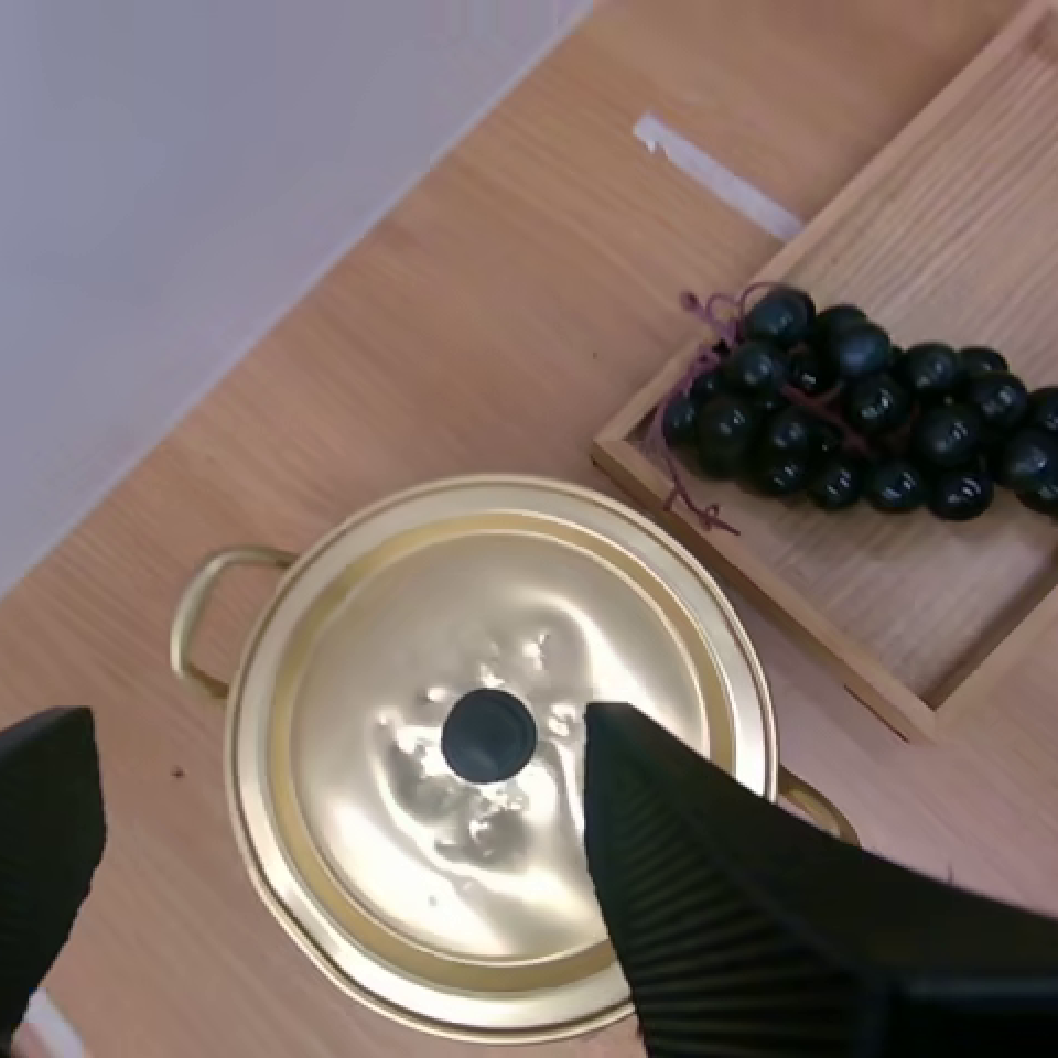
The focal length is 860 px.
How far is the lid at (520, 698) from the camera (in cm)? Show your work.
Real span ≈ 17.0 cm
Endpoints: (333, 978), (641, 518)
Apparent span = √((641 - 333)² + (978 - 518)²) = 554 px
Depth = focal length × real span / apparent span = 860 × 17.0 / 554 = 26.4 cm
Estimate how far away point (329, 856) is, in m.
0.269
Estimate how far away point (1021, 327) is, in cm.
32.7
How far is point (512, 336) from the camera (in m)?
0.369
